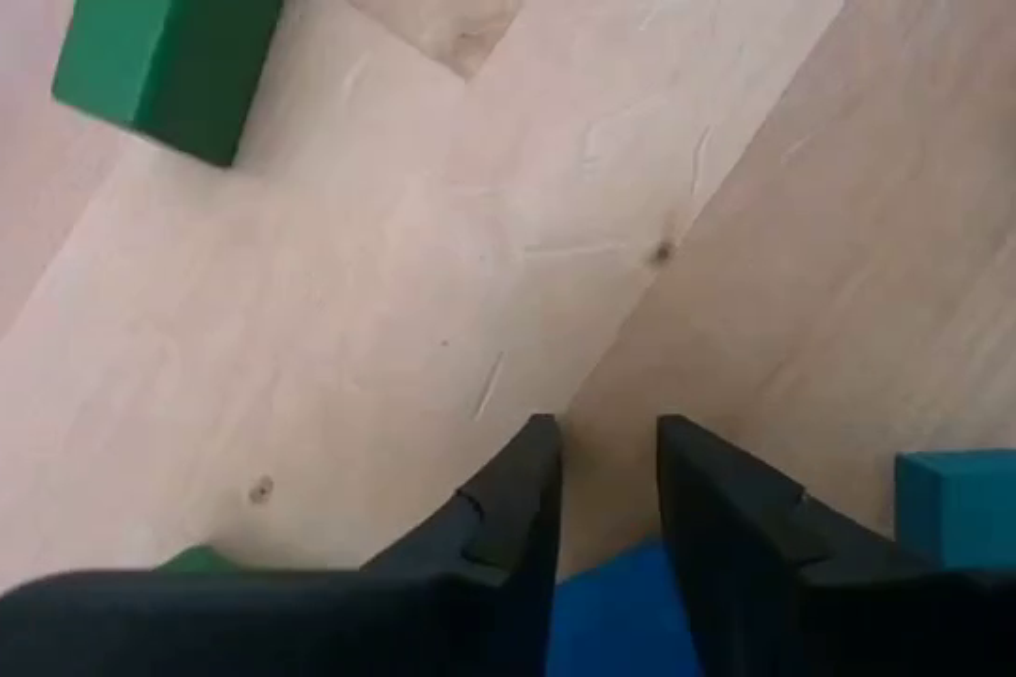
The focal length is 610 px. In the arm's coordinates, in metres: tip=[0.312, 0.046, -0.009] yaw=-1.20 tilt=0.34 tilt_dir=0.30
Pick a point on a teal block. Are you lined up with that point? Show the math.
Teal block: at (992, 510)
Going straight down, the gripper lands at: (600, 451)
Error right in the image ≈ 0.060 m
Error up in the image ≈ -0.007 m
Image right, in the arm's axes = (cos(yaw), sin(yaw)) = (cos(-1.20), sin(-1.20)) = (0.362, -0.932)
Image up, in the arm's axes = (-sin(yaw), cos(yaw)) = (0.932, 0.362)
Move = error right · image right + error up · image up = 0.060 · (0.362, -0.932) + (-0.007) · (0.932, 0.362) = (0.015, -0.058) m
New position = tip + move = (0.312, 0.046) + (0.015, -0.058) = (0.327, -0.012) m
Distance to move = √(0.015² + (-0.058)²) = 0.060 m
Lined up (within 0.02 m)? 0.060 ≥ 0.02, so no
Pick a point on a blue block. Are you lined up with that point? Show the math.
Blue block: at (608, 604)
Going straight down, the gripper lands at: (600, 451)
Error right in the image ≈ 0.001 m
Error up in the image ≈ -0.027 m
Image right, in the arm's axes = (cos(yaw), sin(yaw)) = (cos(-1.20), sin(-1.20)) = (0.362, -0.932)
Image up, in the arm's axes = (-sin(yaw), cos(yaw)) = (0.932, 0.362)
Move = error right · image right + error up · image up = 0.001 · (0.362, -0.932) + (-0.027) · (0.932, 0.362) = (-0.025, -0.011) m
New position = tip + move = (0.312, 0.046) + (-0.025, -0.011) = (0.287, 0.035) m
Distance to move = √((-0.025)² + (-0.011)²) = 0.027 m
Lined up (within 0.02 m)? 0.027 ≥ 0.02, so no
